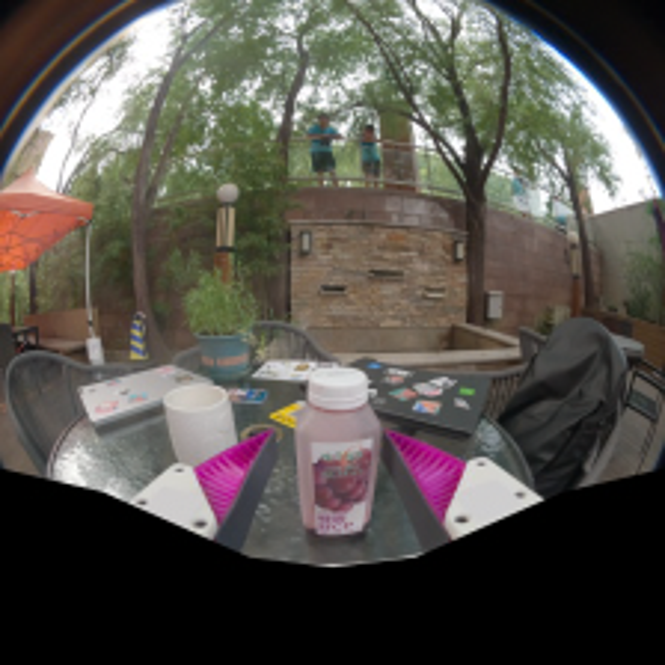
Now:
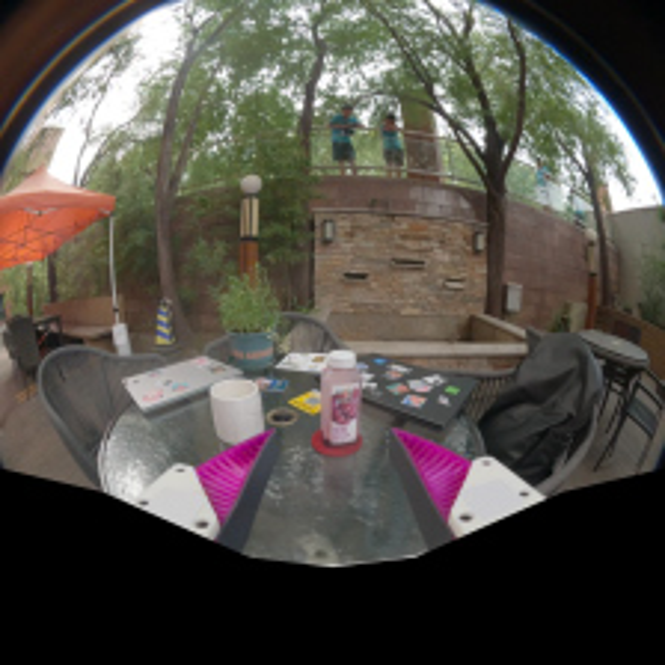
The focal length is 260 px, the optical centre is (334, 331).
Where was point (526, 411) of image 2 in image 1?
[548, 407]
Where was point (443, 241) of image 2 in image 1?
[422, 251]
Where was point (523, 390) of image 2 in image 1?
[543, 384]
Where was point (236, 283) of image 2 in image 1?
[206, 277]
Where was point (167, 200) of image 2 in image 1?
[144, 210]
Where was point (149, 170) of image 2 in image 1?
[128, 180]
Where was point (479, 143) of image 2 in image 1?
[458, 152]
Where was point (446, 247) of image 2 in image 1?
[426, 257]
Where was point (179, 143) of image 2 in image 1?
[158, 154]
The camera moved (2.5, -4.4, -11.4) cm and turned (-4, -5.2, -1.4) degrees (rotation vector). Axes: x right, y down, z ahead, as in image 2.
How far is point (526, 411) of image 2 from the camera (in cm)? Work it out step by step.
In image 1: (548, 407)
Lens distortion: too large to triangulate
Estimated depth ≈ 45.8 cm
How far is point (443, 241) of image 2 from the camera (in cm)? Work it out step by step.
In image 1: (422, 251)
Lens distortion: too large to triangulate
Estimated depth ≈ 319.9 cm
